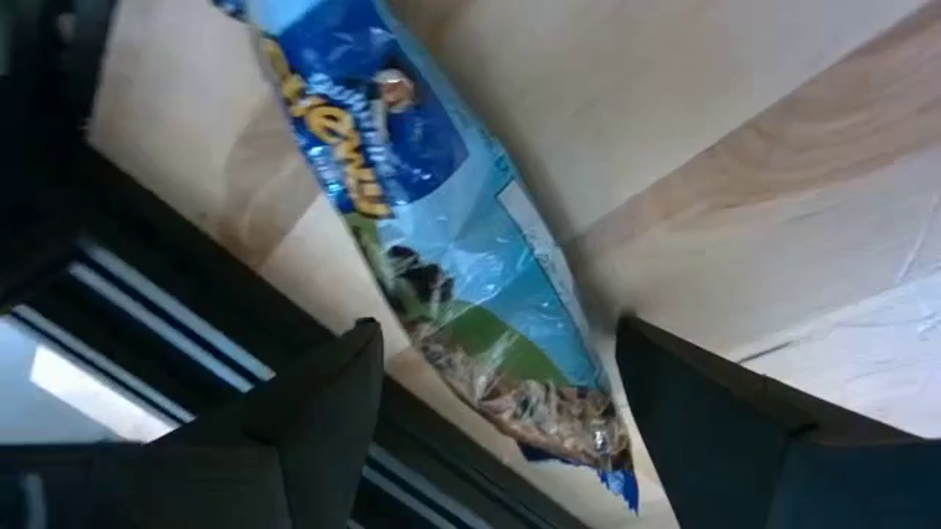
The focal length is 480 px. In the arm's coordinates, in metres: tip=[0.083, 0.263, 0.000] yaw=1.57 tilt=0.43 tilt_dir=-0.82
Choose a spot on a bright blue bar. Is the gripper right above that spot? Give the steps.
Bright blue bar: pixel (441, 279)
Where the gripper would land: (514, 340)
Error right in the image ~ -0.011 m
Error up in the image ~ 0.028 m
Image right, in the arm's axes = (cos(yaw), sin(yaw)) = (cos(1.57), sin(1.57)) = (0.001, 1.000)
Image up, in the arm's axes = (-sin(yaw), cos(yaw)) = (-1.000, 0.001)
Move = error right * image right + error up * image up = -0.011 * (0.001, 1.000) + 0.028 * (-1.000, 0.001) = (-0.028, -0.011) m
Goal = tip + move = (0.083, 0.263) + (-0.028, -0.011) = (0.055, 0.252) m
Distance to move = sqrt((-0.028)**2 + (-0.011)**2) = 0.030 m
Lined up (within 0.02 m)? 0.030 >= 0.02, so no
